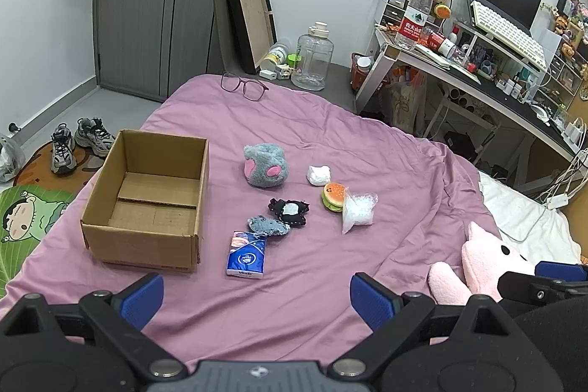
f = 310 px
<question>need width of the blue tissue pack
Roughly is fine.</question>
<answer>2 inches</answer>
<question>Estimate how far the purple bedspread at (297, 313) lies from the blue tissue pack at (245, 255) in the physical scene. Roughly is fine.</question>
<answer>4 inches</answer>
